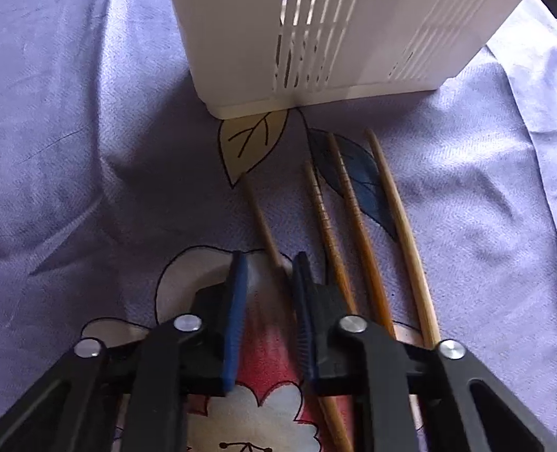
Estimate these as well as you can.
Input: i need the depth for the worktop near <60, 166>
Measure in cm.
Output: 13.3 centimeters, roughly.
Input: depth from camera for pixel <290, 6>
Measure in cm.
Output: Depth: 7.7 centimeters.
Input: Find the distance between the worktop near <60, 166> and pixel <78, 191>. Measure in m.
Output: 0.019 meters or so.
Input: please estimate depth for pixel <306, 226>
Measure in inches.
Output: That's 5.4 inches.
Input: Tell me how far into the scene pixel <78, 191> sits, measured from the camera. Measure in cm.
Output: Around 13.1 centimeters.
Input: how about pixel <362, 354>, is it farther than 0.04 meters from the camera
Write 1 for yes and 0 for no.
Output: 1
